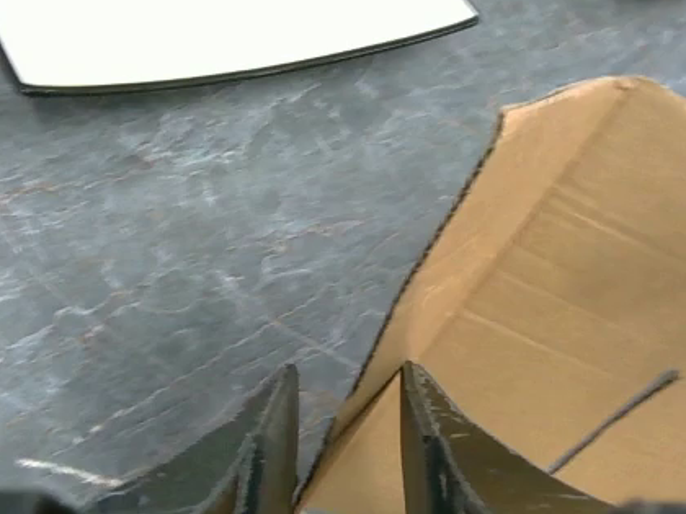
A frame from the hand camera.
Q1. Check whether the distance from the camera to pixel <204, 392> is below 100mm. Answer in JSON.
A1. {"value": false}

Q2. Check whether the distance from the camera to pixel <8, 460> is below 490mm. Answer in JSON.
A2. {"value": true}

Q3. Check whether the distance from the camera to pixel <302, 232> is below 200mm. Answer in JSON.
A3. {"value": false}

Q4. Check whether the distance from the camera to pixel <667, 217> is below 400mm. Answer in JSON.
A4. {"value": true}

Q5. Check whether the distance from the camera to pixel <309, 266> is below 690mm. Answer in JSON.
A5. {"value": true}

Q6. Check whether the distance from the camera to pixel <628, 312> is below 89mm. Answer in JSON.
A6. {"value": false}

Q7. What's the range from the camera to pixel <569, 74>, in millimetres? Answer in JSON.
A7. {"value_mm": 389}

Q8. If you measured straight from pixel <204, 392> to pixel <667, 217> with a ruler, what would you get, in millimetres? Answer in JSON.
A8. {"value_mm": 172}

